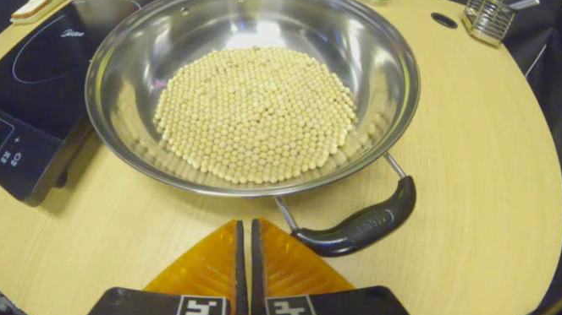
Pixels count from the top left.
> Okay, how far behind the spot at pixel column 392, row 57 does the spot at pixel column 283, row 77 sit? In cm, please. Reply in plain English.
Measured from the camera, the spot at pixel column 283, row 77 sits behind the spot at pixel column 392, row 57 by 4.7 cm.
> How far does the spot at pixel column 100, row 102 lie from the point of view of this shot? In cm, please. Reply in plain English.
The depth of the spot at pixel column 100, row 102 is 16.3 cm.
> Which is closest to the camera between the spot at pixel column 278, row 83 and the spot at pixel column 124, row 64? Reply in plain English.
From the camera's viewpoint, the closer of the spot at pixel column 278, row 83 and the spot at pixel column 124, row 64 is the spot at pixel column 124, row 64.
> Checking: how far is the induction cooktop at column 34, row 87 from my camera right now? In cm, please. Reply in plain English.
The distance from the camera to the induction cooktop at column 34, row 87 is 18.7 cm.
